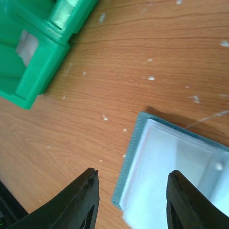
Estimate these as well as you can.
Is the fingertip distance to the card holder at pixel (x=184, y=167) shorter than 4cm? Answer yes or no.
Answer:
No.
